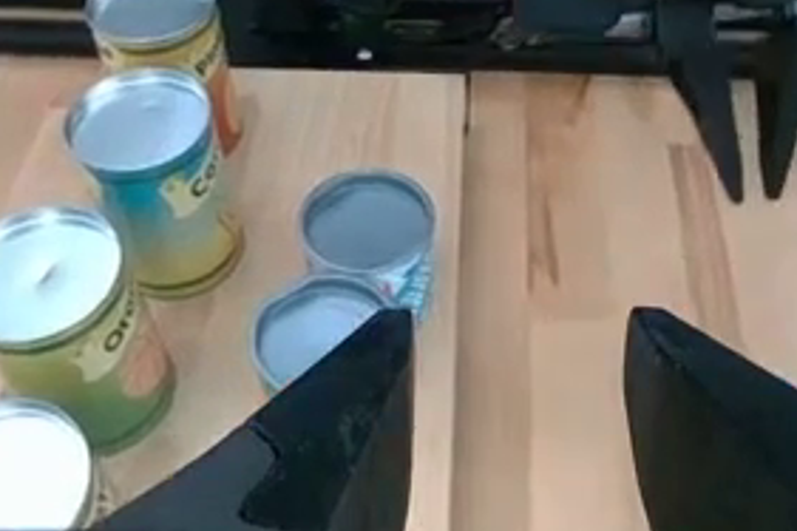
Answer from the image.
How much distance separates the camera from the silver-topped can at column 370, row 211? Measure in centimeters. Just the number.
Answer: 44.5
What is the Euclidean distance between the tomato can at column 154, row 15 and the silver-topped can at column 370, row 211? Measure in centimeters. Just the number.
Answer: 15.5
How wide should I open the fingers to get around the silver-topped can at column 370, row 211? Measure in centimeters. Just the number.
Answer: 6.8
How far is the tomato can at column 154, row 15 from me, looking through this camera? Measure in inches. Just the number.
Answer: 18.7
